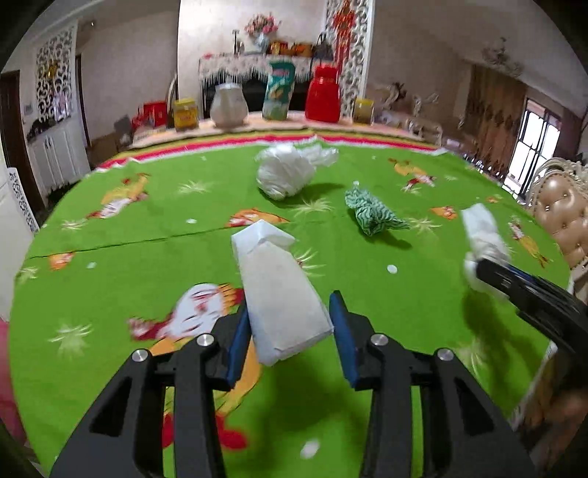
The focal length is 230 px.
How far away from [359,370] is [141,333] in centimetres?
17.1

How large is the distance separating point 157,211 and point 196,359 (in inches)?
10.81

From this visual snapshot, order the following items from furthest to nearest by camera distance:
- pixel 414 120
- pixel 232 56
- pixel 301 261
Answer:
pixel 414 120 → pixel 232 56 → pixel 301 261

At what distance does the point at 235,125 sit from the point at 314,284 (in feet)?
2.11

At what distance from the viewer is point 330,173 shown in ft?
1.31

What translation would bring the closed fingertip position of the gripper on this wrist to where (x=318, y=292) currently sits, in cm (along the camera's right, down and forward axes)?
(2.3, 1.0, 6.7)

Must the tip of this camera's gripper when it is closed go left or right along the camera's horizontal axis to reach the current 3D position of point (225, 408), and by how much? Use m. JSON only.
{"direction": "left", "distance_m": 0.044}

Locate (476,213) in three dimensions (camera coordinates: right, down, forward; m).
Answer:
(0.191, -0.030, 0.178)

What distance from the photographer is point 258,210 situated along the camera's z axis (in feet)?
0.94

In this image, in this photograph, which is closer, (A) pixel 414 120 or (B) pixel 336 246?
(B) pixel 336 246

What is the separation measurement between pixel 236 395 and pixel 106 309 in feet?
0.49

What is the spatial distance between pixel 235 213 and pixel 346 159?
11.72 inches

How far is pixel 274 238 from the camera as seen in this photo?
0.396ft

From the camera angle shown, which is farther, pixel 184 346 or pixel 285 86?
pixel 285 86

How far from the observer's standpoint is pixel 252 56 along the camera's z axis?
175.9 centimetres

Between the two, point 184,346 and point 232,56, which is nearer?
point 184,346

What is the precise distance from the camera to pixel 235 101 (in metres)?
0.60

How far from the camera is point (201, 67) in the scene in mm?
1625

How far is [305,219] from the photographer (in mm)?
280

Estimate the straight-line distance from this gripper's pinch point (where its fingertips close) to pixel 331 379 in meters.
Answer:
0.07

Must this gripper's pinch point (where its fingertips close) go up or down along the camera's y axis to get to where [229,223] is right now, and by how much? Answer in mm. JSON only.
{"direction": "up", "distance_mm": 57}

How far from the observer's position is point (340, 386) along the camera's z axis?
0.13 meters

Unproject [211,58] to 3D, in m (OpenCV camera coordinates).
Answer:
(-0.821, -1.842, 1.608)

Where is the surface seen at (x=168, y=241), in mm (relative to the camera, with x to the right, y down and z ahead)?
(-143, 0, 232)

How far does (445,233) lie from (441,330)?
0.574 ft

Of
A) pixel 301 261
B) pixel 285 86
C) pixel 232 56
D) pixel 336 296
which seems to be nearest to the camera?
pixel 336 296

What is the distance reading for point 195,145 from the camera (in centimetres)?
49.8
